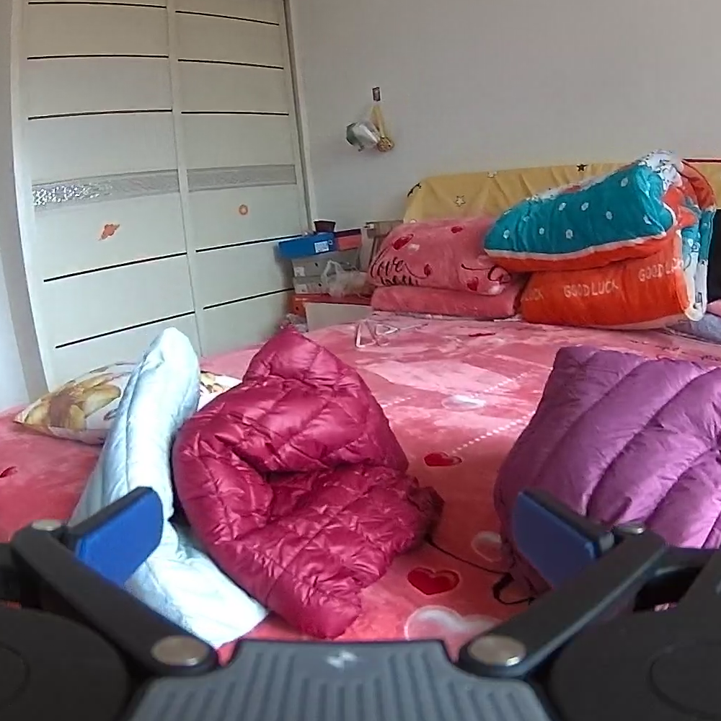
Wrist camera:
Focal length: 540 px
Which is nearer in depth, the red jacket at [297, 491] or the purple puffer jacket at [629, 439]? purple puffer jacket
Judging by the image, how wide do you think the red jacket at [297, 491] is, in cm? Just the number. 24.6
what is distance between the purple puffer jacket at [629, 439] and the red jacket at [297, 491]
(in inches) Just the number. 13.4
